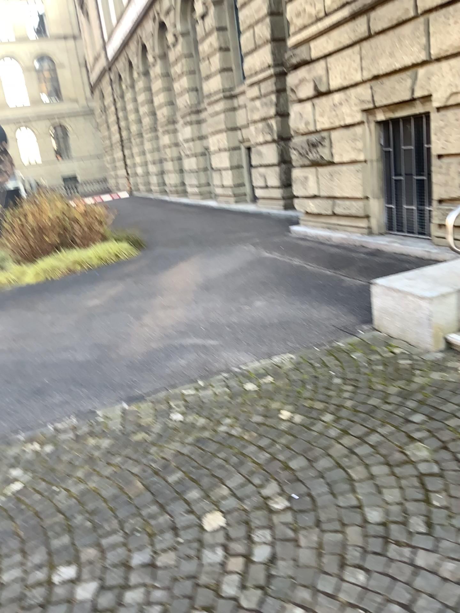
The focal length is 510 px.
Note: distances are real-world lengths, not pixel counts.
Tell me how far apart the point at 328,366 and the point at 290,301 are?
4.55 feet

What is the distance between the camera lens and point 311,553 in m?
2.02

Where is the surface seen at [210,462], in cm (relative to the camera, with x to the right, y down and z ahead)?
(-10, 87, 272)

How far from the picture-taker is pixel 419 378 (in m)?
3.29

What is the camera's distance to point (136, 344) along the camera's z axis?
175 inches

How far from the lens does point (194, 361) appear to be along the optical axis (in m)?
4.02

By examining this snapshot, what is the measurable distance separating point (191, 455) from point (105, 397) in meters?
1.11

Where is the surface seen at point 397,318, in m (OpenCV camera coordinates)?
(1.28, 0.14, 3.87)

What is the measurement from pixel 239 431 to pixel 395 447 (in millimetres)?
876

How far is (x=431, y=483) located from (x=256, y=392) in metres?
1.34

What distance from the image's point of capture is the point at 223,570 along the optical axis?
1.99 metres

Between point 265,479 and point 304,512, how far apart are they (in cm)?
31

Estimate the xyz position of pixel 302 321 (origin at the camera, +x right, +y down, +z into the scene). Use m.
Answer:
(0.64, 0.19, 4.50)

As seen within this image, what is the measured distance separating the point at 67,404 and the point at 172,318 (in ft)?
4.79

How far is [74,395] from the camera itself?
3789 mm

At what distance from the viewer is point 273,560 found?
201 centimetres

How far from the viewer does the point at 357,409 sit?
302 cm

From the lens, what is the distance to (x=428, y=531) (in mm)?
2049
